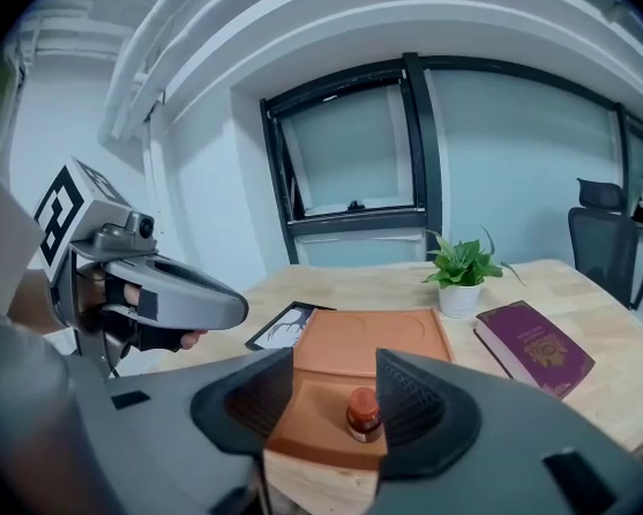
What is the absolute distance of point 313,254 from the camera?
4.067 ft

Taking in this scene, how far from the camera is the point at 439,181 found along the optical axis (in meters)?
0.72

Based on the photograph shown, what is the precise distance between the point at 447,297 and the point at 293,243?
3.375 feet

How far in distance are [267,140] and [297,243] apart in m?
0.72

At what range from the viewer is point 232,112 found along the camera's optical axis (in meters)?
0.76

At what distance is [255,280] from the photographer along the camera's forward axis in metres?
1.05

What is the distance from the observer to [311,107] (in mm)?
867

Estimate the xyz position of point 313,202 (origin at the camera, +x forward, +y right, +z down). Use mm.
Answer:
(1267, -61, -408)

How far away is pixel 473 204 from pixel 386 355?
1108mm

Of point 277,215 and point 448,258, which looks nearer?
point 448,258

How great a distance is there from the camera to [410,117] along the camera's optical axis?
71.4 cm

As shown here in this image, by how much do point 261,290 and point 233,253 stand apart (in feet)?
1.69

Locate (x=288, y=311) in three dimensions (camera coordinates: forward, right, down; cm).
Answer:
(49.7, -9.9, 15.8)

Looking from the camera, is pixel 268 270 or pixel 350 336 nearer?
pixel 350 336

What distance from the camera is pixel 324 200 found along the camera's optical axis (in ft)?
4.03

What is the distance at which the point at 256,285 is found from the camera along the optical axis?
2.427ft

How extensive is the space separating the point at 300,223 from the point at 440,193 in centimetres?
83.6

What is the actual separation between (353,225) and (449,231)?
1.862ft

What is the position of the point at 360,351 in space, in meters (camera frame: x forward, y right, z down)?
(0.248, 0.061, 0.148)

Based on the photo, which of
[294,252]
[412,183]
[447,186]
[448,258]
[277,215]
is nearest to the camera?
[448,258]

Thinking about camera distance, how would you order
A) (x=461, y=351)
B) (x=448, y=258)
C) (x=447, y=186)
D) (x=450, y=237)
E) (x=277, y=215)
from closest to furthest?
(x=461, y=351) < (x=448, y=258) < (x=447, y=186) < (x=450, y=237) < (x=277, y=215)

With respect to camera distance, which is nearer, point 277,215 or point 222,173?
point 222,173

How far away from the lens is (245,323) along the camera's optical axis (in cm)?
47.9
